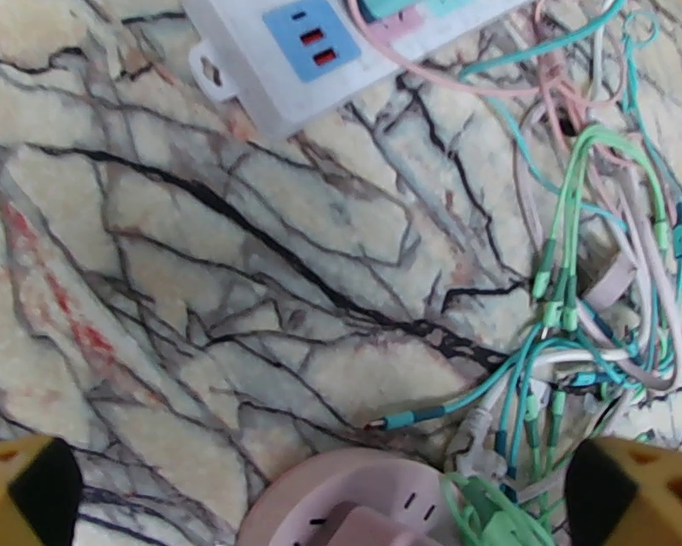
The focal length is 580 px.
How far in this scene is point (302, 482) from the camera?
0.213 metres

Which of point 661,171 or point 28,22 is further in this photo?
point 661,171

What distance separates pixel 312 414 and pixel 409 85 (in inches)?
6.45

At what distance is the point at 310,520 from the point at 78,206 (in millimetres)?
147

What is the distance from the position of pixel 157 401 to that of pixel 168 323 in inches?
1.20

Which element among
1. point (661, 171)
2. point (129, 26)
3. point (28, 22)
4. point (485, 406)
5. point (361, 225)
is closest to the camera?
point (28, 22)

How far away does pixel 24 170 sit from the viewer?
0.188 meters

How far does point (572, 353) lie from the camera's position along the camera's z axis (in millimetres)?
298

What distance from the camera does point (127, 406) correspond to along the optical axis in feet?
0.656

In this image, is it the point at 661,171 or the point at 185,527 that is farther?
the point at 661,171

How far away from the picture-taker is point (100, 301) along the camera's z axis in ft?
0.652

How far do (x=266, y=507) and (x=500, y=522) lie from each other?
3.56 inches

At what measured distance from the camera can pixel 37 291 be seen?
7.39 inches

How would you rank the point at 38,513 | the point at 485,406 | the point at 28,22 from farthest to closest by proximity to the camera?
the point at 485,406 → the point at 28,22 → the point at 38,513

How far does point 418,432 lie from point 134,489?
0.129 metres

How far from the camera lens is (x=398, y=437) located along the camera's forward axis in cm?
25.3

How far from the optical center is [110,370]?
198mm

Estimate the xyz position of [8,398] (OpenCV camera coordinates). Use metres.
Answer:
(-0.120, 0.050, 0.178)

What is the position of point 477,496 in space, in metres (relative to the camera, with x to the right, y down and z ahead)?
(0.054, 0.090, 0.209)

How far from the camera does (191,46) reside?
223mm

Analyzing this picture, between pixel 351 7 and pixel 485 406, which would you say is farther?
pixel 485 406

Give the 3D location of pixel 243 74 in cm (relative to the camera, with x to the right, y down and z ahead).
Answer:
(-3.8, -7.7, 21.2)
